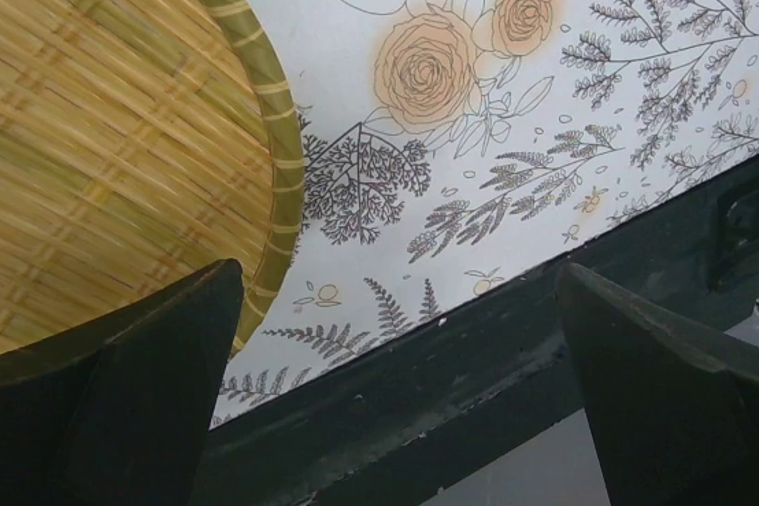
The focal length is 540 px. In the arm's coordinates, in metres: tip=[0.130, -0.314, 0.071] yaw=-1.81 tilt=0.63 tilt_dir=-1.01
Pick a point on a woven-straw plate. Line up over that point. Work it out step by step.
Woven-straw plate: pixel (137, 136)
Going straight down, the gripper lands at: (332, 203)
Offset right in the picture ≈ -0.057 m
Offset up in the picture ≈ 0.036 m
Picture right, in the arm's axes = (cos(yaw), sin(yaw)) = (cos(-1.81), sin(-1.81)) = (-0.237, -0.972)
Picture up, in the arm's axes = (-sin(yaw), cos(yaw)) = (0.972, -0.237)
Move = offset right * picture right + offset up * picture up = -0.057 * (-0.237, -0.972) + 0.036 * (0.972, -0.237) = (0.049, 0.047) m
New position = tip + move = (0.130, -0.314) + (0.049, 0.047) = (0.179, -0.267) m
Length of the move = sqrt(0.049^2 + 0.047^2) = 0.068 m
Lined up before moving (within 0.02 m)? 0.068 >= 0.02, so no
